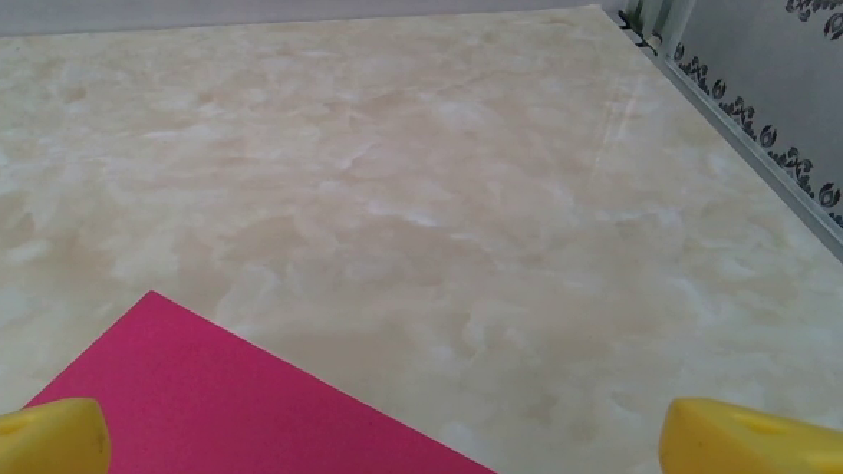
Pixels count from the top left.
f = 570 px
finger alignment to the pink paper at <241, 454> (cm; count right and down as positive): (-4.6, 7.6)
the pink paper at <241, 454> along-axis offset from the gripper tips (cm): 6.0
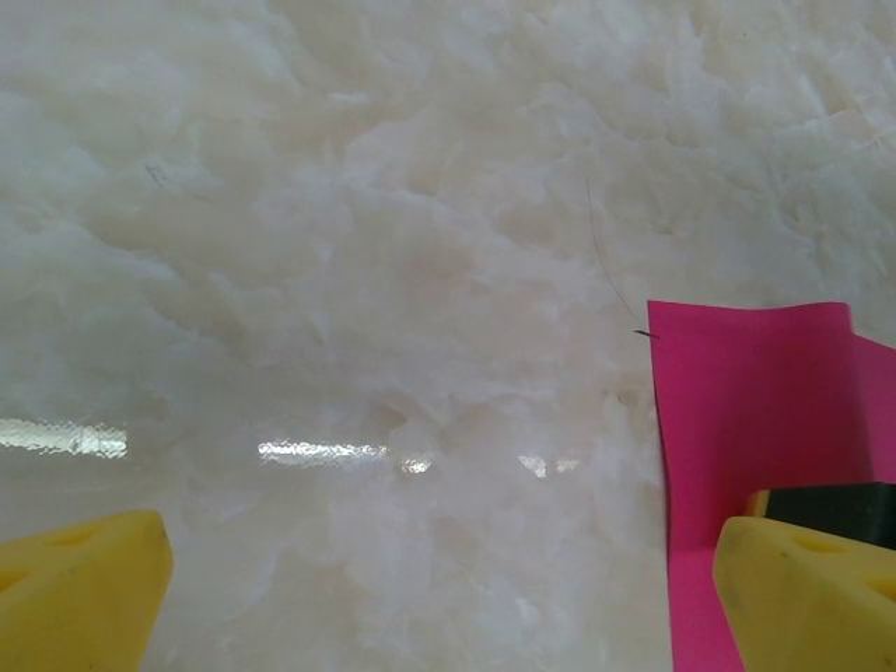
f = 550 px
the pink paper at <776, 398> along-axis offset from the gripper tips (cm): 13.8
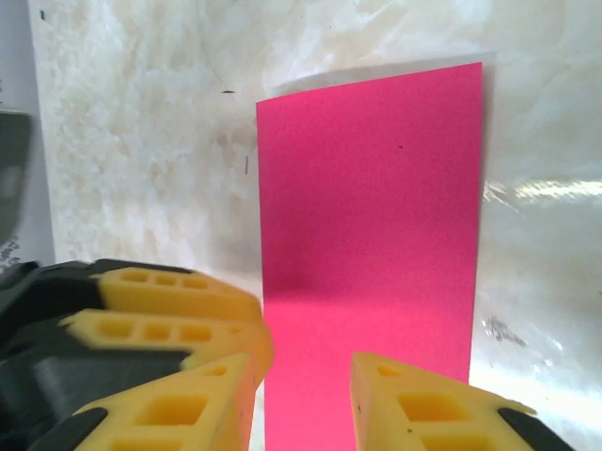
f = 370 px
the paper at <369, 163> along-axis offset from the gripper tips (cm): 7.1
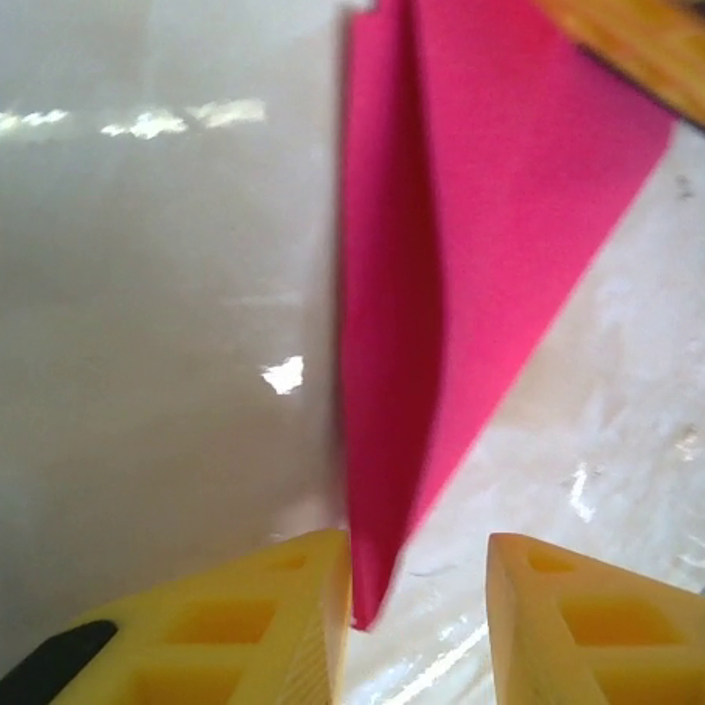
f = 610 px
the pink paper at <499, 152> along-axis offset from the gripper tips (cm): 4.0
